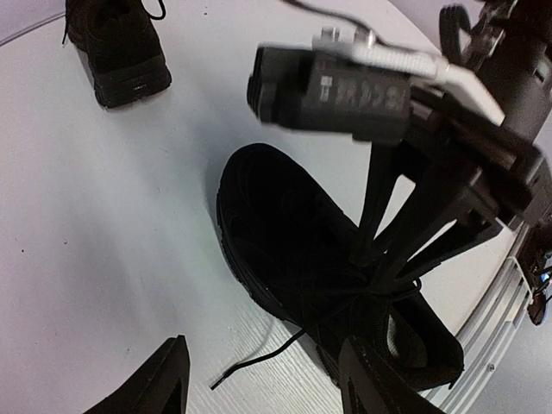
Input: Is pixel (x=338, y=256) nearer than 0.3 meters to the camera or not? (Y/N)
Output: Y
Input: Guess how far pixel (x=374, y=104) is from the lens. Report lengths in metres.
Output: 0.080
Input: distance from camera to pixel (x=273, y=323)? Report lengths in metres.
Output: 0.260
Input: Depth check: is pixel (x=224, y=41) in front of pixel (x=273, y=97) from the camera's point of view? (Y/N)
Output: N
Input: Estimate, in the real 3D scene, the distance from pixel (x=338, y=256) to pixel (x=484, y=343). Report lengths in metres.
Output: 0.295
